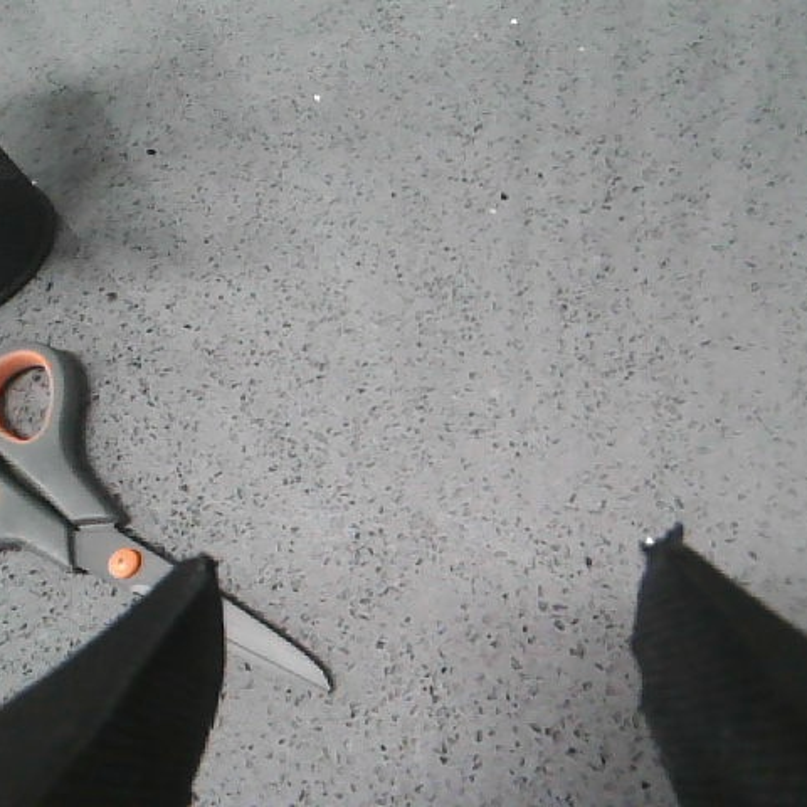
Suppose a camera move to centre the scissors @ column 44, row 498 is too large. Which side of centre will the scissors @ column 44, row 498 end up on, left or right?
right
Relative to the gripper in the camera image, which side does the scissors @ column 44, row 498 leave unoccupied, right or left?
right
